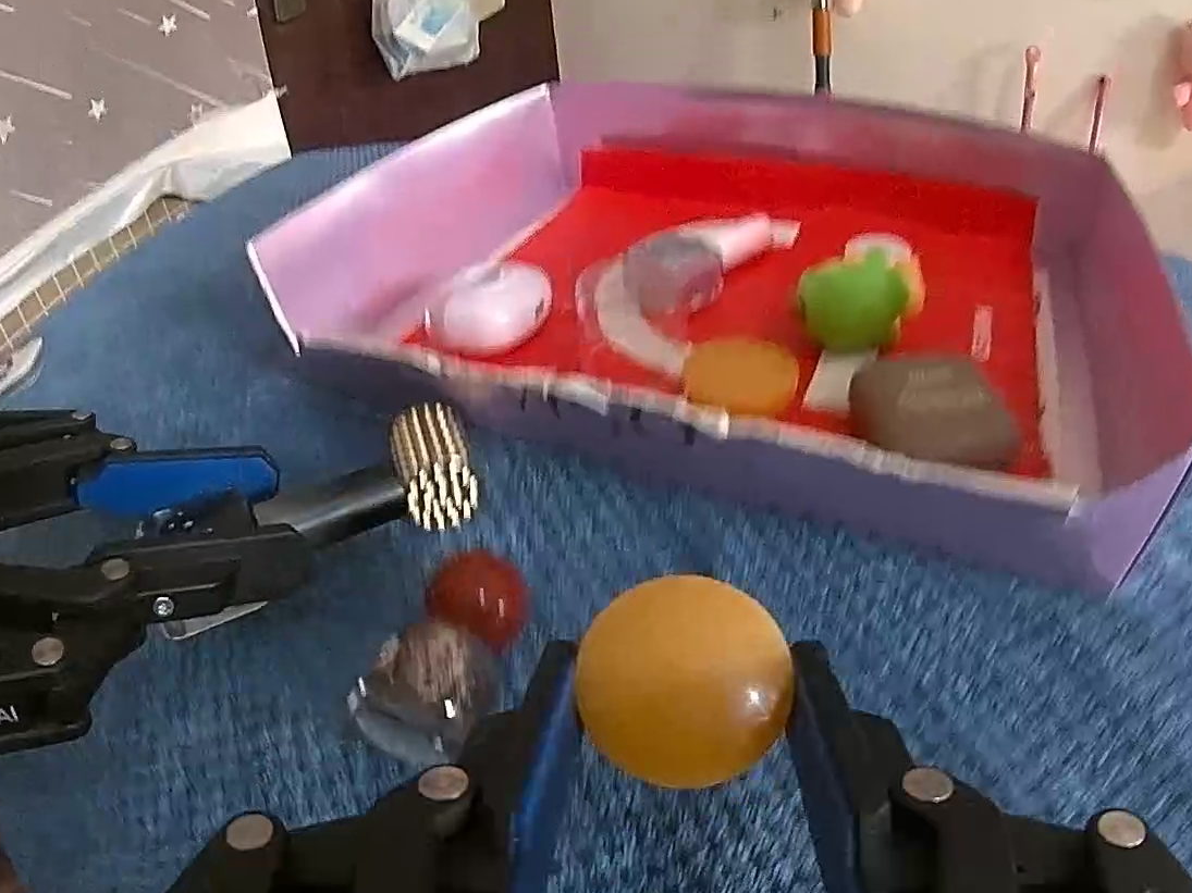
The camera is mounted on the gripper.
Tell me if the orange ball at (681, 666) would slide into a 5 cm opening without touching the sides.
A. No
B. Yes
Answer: B.
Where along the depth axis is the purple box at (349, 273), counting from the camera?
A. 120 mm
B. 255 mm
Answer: B.
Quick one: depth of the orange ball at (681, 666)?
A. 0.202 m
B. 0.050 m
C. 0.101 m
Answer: C.
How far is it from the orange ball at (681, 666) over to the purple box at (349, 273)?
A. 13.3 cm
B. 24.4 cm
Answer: B.
